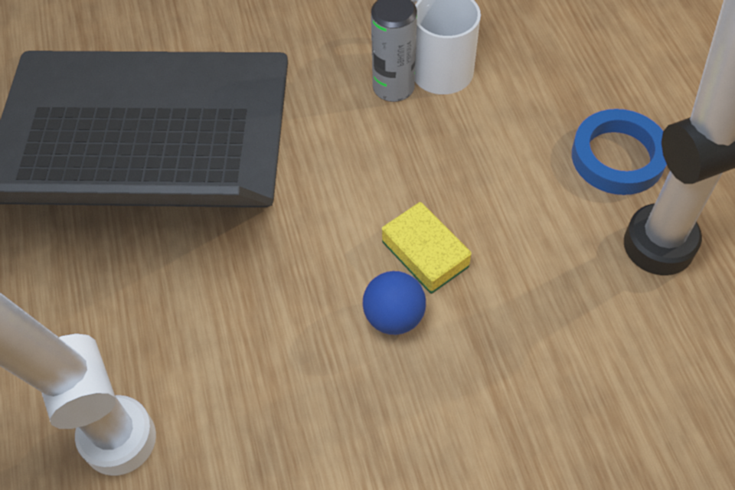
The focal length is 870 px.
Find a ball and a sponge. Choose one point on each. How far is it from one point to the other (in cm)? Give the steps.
Ball: pixel (393, 302), depth ≈ 87.9 cm
Sponge: pixel (426, 247), depth ≈ 94.9 cm
Offset across the image ≈ 6.6 cm
Depth offset = 94.9 - 87.9 = 7.0 cm
Total distance = √(offset across the image² + depth offset²) = √(6.6² + 7.0²) = 9.6 cm
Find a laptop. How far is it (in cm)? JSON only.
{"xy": [143, 129], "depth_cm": 106.8}
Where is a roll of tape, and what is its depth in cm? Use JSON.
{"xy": [608, 174], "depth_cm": 100.4}
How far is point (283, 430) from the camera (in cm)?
87.7
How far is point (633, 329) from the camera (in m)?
0.927
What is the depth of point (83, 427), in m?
0.783
